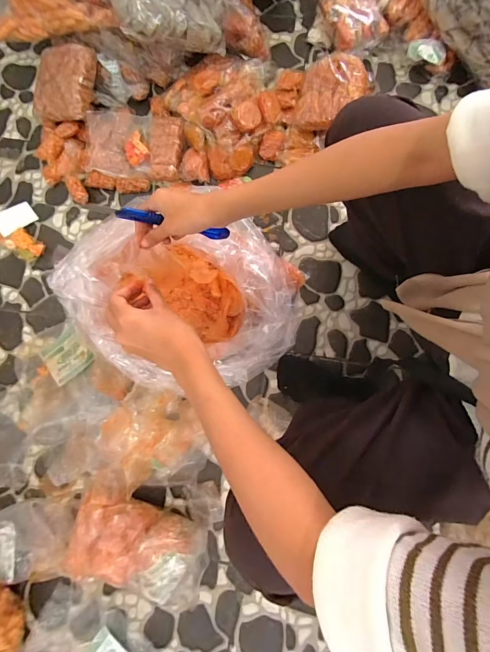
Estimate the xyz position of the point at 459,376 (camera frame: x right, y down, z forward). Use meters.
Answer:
(0.250, 0.053, 0.386)

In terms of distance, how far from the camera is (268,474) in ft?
1.001

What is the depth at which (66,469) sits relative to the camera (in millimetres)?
729

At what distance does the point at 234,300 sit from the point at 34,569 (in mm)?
594

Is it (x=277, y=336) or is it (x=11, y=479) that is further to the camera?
(x=11, y=479)

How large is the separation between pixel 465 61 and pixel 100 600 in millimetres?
1254

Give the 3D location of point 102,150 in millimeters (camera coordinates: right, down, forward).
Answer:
(-302, -389, 724)

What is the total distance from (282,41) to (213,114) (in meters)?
0.283

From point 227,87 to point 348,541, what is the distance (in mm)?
763

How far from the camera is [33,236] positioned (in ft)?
2.549

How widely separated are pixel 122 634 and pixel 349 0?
1.305 metres

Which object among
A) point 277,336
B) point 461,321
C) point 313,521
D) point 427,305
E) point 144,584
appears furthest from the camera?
point 144,584

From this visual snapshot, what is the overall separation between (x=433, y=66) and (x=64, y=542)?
1.180 m

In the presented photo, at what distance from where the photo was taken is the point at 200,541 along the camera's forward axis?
0.665 metres

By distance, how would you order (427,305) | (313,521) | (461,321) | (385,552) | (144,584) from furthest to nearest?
(144,584), (427,305), (461,321), (313,521), (385,552)

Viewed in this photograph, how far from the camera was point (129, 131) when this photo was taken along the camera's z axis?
723mm

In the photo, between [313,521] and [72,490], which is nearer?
[313,521]

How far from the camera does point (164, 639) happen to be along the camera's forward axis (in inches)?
28.54

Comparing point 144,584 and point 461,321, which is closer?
point 461,321

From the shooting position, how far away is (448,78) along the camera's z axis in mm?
619

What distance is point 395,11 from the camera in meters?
0.606

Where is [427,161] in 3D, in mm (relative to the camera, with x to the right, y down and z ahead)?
(165, -150, 273)

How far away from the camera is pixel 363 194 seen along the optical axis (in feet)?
1.074
